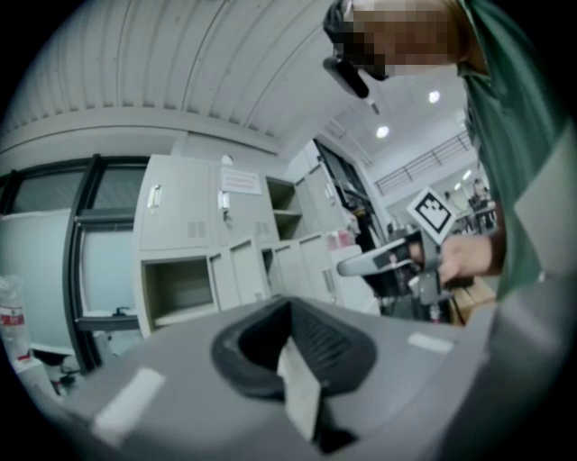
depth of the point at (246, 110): 113 centimetres
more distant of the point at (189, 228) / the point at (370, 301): the point at (370, 301)
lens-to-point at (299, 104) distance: 121 centimetres
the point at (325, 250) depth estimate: 53 centimetres
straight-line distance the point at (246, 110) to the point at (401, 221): 173 centimetres
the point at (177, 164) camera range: 47 centimetres
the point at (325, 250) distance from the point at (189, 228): 53 centimetres
